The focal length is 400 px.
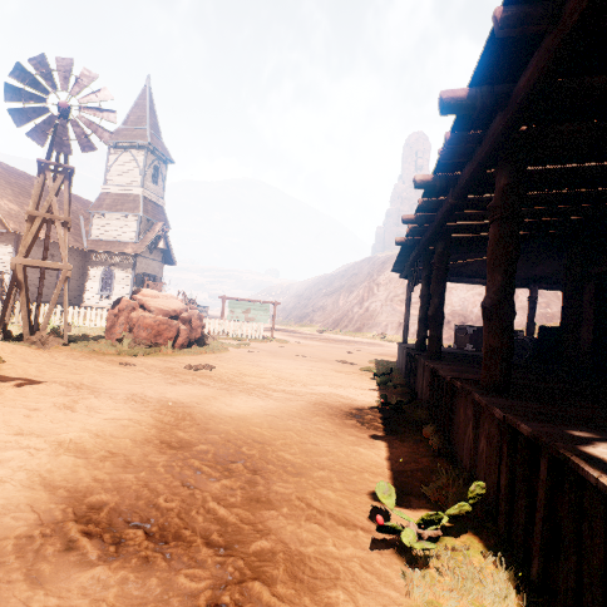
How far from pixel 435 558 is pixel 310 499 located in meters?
1.12

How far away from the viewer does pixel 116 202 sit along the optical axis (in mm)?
30396

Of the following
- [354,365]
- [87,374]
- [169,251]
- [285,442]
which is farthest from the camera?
[169,251]

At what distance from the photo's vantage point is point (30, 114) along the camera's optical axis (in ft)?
37.4

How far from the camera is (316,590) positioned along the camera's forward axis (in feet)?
7.66

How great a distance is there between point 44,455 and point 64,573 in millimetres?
1956

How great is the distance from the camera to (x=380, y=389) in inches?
382

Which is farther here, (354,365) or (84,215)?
(84,215)

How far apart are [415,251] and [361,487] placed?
23.5ft

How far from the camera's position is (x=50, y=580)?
2.27 meters

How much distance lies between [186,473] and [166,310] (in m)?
10.5

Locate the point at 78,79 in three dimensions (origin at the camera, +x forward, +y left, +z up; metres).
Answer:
(11.98, 6.67, 6.65)

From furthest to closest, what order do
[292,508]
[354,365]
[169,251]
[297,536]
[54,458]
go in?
1. [169,251]
2. [354,365]
3. [54,458]
4. [292,508]
5. [297,536]

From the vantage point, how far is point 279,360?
45.0 feet

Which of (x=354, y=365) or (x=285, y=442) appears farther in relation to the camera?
(x=354, y=365)

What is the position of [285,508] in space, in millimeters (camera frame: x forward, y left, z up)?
(3259, 141, -1650)

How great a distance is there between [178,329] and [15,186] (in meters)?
22.7

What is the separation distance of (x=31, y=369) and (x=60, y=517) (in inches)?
247

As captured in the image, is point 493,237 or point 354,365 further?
point 354,365

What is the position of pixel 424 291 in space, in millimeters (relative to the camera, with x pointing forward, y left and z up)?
(10541, -3218, 314)

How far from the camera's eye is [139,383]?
25.7 feet

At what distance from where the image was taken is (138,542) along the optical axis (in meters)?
2.66

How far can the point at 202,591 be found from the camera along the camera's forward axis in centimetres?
225
